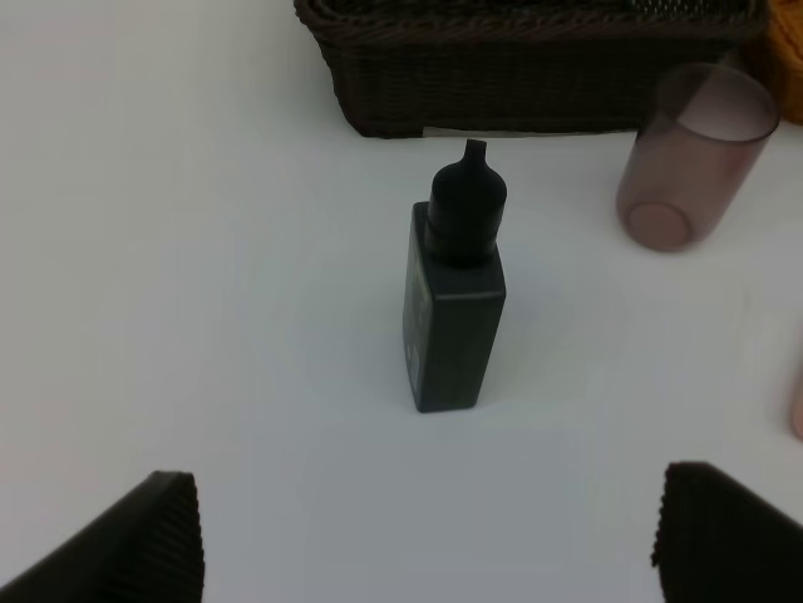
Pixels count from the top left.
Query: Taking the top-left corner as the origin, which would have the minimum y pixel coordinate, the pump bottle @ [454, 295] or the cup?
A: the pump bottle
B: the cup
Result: B
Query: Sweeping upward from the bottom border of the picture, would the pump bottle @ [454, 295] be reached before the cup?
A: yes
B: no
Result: A
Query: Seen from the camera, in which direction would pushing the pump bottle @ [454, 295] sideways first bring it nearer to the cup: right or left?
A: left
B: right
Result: B
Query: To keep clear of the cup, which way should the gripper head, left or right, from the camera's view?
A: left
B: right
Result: A
